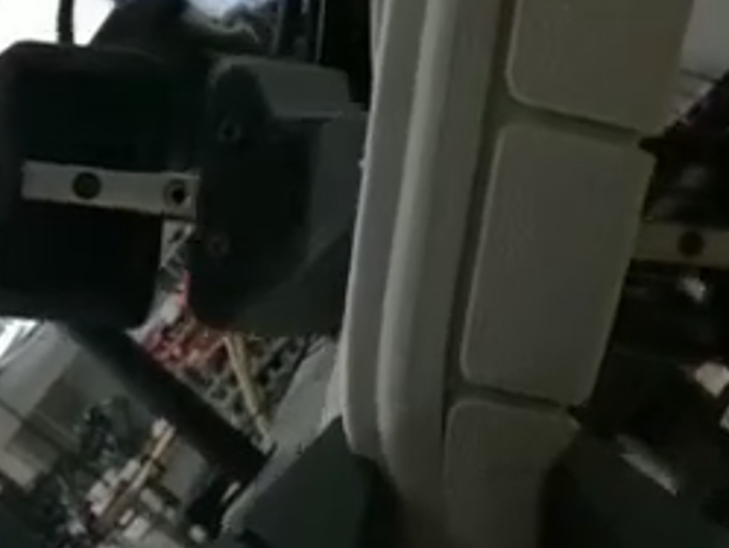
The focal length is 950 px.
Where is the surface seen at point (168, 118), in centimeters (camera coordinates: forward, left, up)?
(22.3, 4.6, 3.6)

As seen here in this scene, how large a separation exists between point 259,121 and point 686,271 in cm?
10.9

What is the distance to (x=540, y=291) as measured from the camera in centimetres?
8.6

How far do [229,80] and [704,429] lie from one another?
0.41 m

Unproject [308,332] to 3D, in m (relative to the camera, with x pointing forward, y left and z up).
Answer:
(0.183, 0.011, -0.011)

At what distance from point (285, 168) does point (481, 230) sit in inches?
4.41

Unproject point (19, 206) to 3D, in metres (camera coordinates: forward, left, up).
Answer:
(0.211, 0.077, 0.015)

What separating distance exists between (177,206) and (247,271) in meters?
0.03

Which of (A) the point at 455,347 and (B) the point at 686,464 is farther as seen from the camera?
(B) the point at 686,464

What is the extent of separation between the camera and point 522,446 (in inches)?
3.54

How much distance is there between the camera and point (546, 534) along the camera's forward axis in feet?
0.30

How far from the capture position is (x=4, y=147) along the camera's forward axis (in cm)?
20.9

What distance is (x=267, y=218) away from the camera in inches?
7.67

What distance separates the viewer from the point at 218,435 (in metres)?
0.97

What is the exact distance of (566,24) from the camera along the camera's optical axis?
0.08m

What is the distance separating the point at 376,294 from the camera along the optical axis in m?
0.09

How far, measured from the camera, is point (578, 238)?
8.5 cm

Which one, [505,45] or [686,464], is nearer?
[505,45]

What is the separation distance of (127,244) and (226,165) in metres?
0.04

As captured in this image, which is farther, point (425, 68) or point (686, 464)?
point (686, 464)
